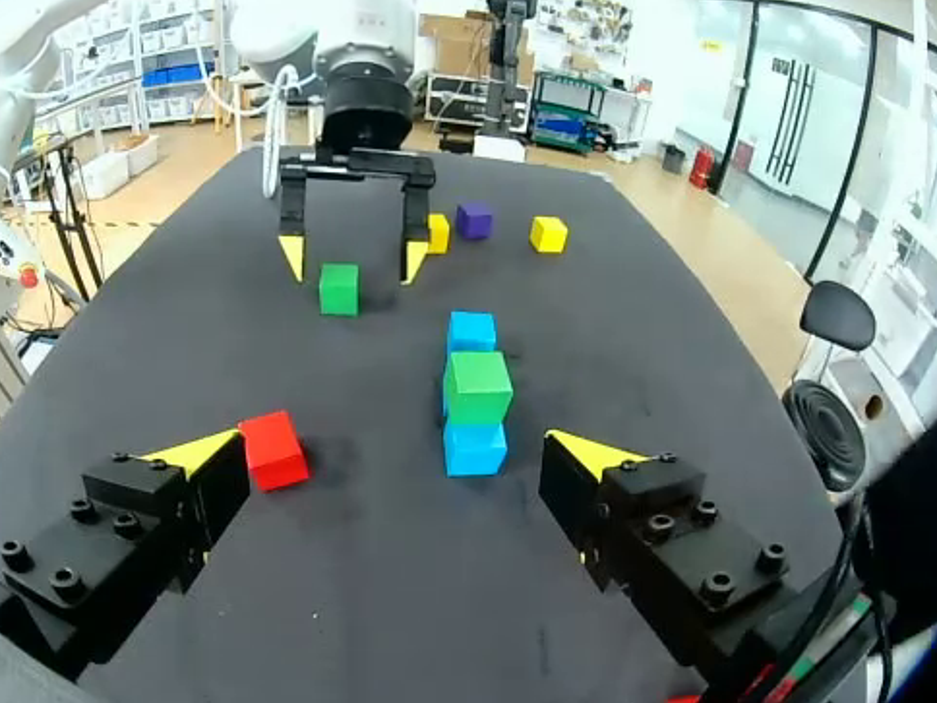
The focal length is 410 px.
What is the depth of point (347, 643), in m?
0.137
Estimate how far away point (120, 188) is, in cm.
242.4
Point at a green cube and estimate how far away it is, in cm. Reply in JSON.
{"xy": [477, 384], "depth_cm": 20.5}
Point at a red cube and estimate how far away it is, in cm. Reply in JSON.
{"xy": [273, 452], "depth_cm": 19.2}
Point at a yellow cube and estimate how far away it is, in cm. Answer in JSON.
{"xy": [548, 231], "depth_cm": 43.2}
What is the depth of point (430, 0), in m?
3.453
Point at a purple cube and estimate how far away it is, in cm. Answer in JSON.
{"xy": [471, 215], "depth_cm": 43.8}
